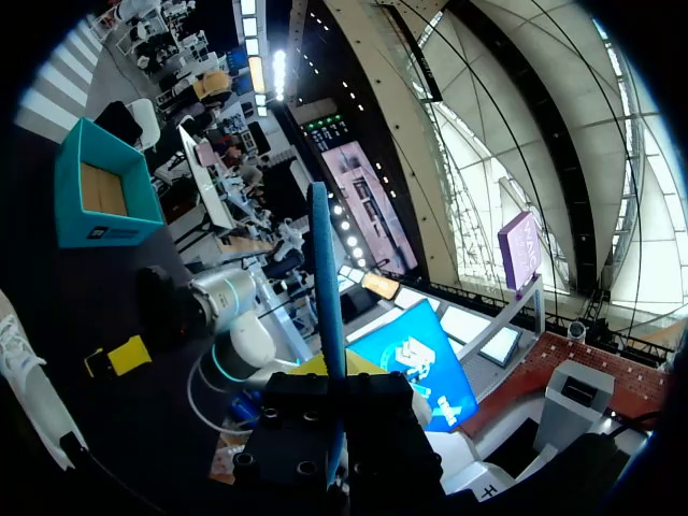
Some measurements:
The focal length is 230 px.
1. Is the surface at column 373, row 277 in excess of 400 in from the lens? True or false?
False.
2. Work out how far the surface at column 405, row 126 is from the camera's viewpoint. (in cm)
Approx. 483.2 cm.
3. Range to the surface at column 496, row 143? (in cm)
Approx. 339.3 cm.
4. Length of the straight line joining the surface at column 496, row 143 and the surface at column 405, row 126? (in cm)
Approx. 234.3 cm.
